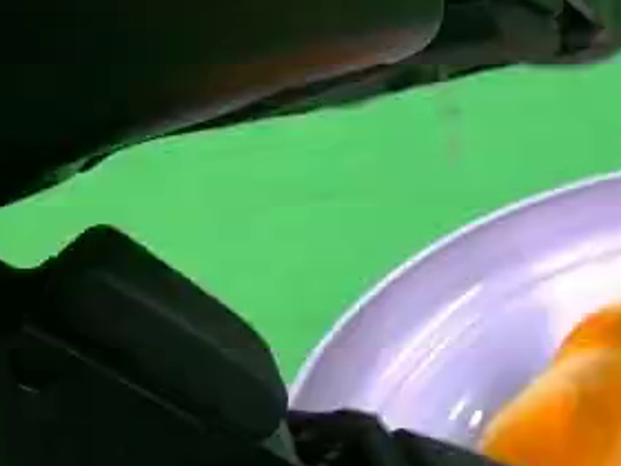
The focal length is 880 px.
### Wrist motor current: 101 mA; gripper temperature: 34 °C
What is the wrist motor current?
101 mA

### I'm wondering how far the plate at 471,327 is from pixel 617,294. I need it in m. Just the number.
0.043

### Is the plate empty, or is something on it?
Something orange is on it

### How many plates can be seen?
There is one plate.

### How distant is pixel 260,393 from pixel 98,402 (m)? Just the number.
0.017

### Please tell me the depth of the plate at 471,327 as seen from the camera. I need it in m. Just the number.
0.241

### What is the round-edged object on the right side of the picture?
A light purple plate

